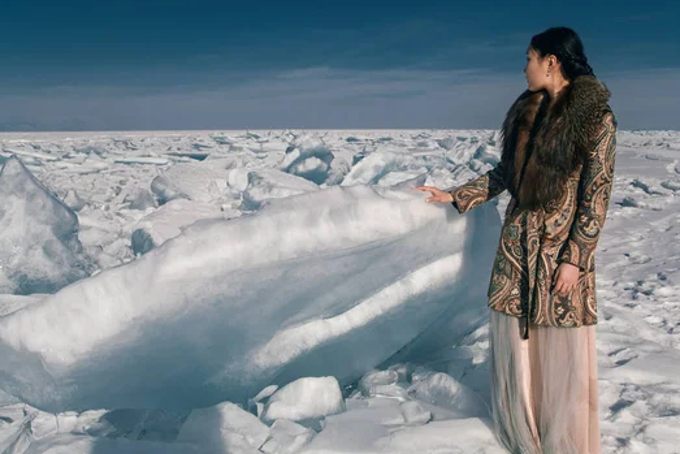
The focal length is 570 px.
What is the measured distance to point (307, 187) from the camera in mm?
7294

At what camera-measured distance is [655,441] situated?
2052 millimetres

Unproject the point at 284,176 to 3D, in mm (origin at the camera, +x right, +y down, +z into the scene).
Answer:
(-729, -666, 7438)

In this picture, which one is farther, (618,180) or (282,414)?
(618,180)

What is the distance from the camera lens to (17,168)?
4762mm

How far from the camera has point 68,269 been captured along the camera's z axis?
4603 mm

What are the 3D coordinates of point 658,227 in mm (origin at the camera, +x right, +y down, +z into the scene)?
(3674, 0, 6417)

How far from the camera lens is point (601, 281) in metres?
4.34

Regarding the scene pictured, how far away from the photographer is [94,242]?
18.8 feet

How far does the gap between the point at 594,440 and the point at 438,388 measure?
65 cm

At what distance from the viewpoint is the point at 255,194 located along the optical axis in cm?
675

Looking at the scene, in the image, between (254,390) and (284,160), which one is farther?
(284,160)

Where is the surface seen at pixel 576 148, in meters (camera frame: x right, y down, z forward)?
(0.72, -0.24, 1.70)

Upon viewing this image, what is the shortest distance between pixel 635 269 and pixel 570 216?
338 cm

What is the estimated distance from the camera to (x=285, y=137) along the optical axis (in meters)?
24.1

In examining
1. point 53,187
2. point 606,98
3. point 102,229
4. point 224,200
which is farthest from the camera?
point 53,187

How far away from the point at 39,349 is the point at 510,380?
1.62 metres

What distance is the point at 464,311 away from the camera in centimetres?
285

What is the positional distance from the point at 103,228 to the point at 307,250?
4.59m

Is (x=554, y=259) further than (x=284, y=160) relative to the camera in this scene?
No

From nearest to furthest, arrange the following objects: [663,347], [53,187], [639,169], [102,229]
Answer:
[663,347], [102,229], [53,187], [639,169]

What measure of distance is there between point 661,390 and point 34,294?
407 cm

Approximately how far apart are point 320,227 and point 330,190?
6.7 inches
